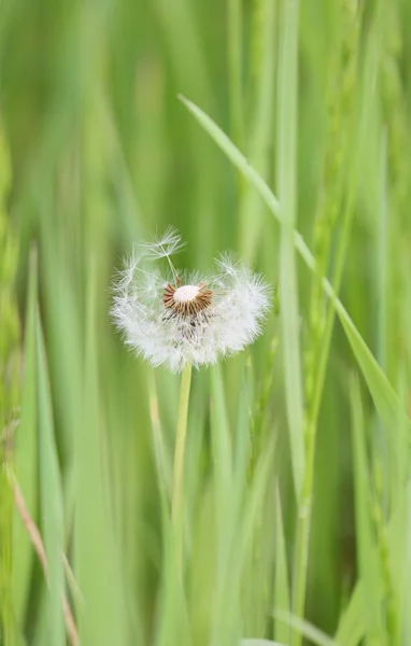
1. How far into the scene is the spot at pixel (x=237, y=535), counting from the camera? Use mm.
328
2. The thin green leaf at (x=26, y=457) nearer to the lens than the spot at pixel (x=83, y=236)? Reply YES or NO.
YES.
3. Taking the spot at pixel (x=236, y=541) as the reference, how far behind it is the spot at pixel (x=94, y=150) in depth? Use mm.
167
